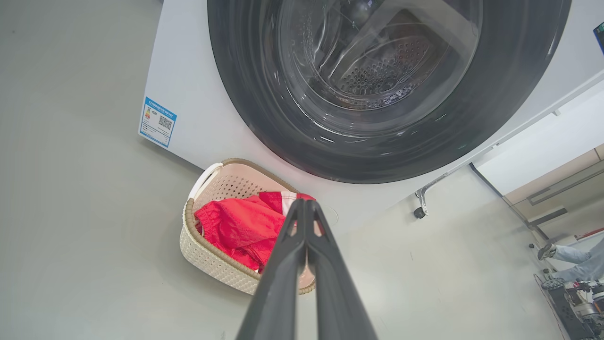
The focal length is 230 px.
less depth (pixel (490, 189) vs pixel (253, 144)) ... Pixel (253, 144).
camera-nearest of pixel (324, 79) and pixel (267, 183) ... Pixel (324, 79).
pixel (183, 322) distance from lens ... 0.375 m.
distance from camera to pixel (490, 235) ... 1.778 m.
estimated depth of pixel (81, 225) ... 0.371 m.
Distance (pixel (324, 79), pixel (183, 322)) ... 0.478 m.
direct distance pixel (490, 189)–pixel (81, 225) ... 4.001 m.
